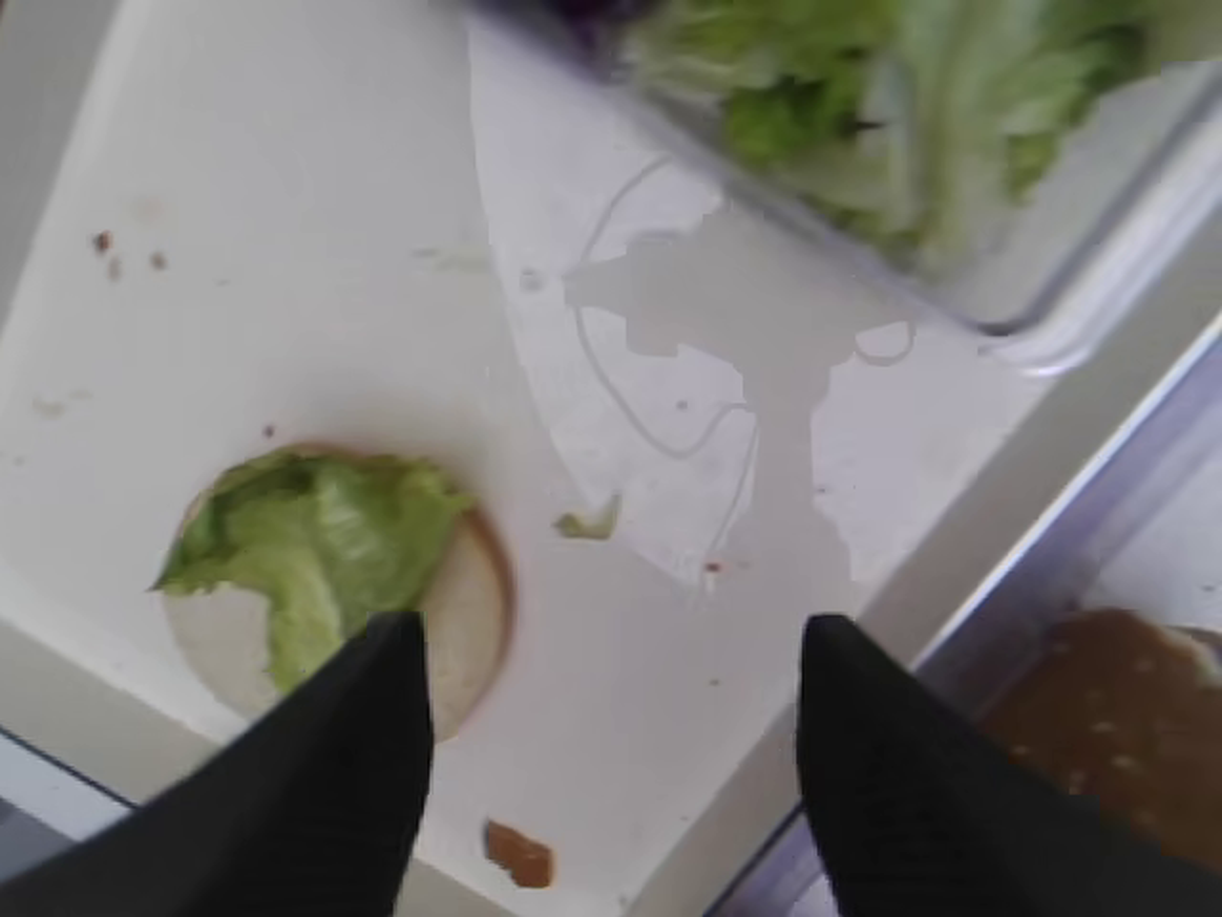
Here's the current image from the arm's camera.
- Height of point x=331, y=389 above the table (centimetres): 0.0
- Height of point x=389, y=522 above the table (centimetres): 3.3
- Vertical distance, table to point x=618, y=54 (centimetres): 1.6
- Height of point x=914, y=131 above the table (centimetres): 2.5
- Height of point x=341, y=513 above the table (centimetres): 3.7
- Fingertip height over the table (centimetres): 11.8
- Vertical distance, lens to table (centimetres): 21.9
